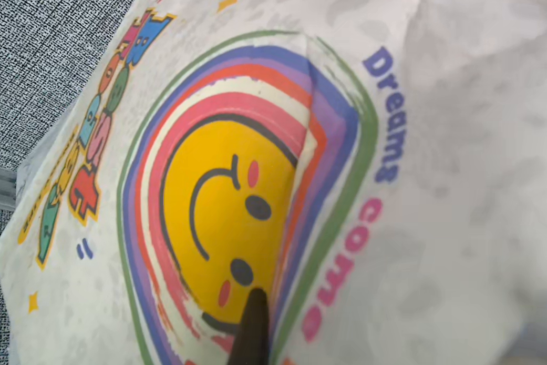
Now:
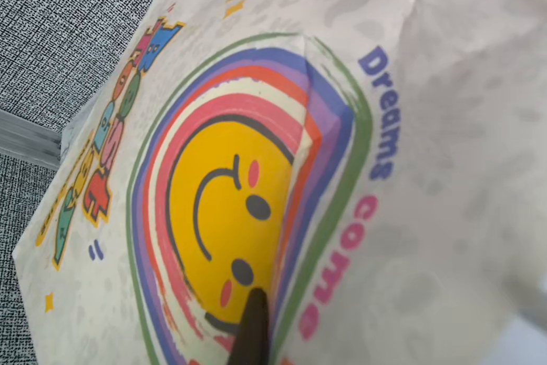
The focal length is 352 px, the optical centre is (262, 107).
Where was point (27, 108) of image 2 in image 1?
out of view
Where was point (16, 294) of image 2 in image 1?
out of view
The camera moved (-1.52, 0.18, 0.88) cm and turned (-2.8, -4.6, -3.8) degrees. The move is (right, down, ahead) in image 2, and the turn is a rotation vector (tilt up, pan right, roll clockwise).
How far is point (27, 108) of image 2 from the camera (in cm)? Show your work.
Same point in image 1: out of view, so can't triangulate
Estimated depth ≈ 56.4 cm
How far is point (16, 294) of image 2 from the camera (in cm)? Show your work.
Same point in image 1: out of view, so can't triangulate
Estimated depth ≈ 44.1 cm
